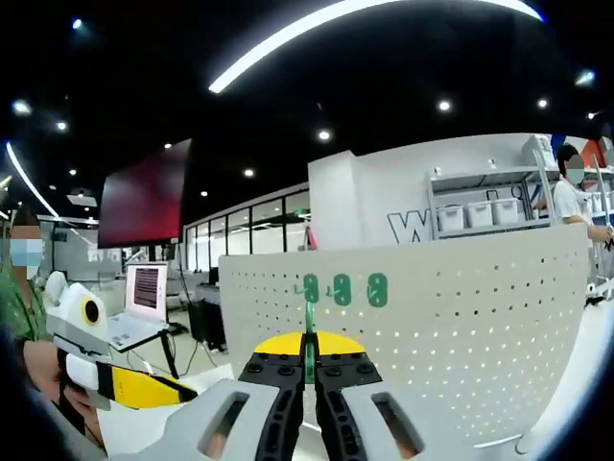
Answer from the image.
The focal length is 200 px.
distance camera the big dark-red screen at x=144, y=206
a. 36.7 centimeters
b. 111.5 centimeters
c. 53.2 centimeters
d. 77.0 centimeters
c
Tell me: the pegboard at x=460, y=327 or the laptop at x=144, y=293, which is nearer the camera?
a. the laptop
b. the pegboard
b
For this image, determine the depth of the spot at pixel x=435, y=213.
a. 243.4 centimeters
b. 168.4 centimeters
b
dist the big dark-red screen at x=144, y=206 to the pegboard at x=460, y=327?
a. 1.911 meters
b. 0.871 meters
b
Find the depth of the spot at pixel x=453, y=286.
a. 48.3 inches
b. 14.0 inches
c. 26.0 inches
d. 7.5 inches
d
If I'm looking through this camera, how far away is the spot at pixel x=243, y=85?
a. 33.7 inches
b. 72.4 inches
b
